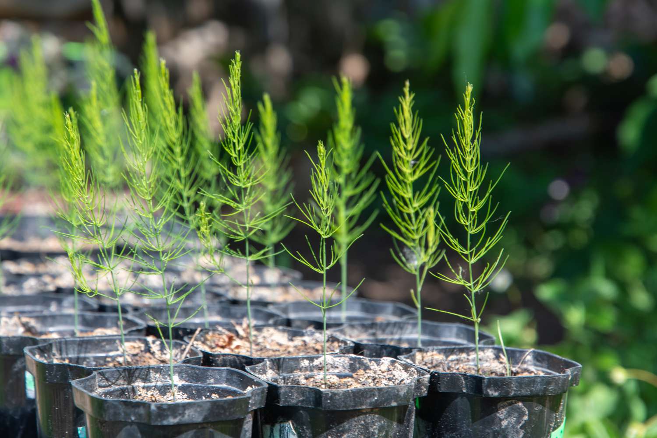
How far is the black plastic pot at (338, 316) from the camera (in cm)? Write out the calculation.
Edge pixels: (281, 316), (414, 308)
Physical size ≈ 7.9 cm
Size in the image = √((414 − 281)² + (316 − 308)²) = 133 px
Focal length ≈ 2250 px
Distance from the camera = focal length × physical size / size in the image = 2250 × 7.9 / 133 = 133.6 cm
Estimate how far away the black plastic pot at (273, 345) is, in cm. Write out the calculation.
Edge pixels: (193, 344), (353, 345)
Physical size ≈ 8.5 cm
Size in the image = √((353 − 193)² + (345 − 344)²) = 160 px
Distance from the camera = focal length × physical size / size in the image = 2250 × 8.5 / 160 = 119.5 cm
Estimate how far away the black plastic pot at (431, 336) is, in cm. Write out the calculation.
Edge pixels: (329, 329), (494, 343)
Physical size ≈ 9.3 cm
Size in the image = √((494 − 329)² + (343 − 329)²) = 166 px
Distance from the camera = focal length × physical size / size in the image = 2250 × 9.3 / 166 = 126.1 cm
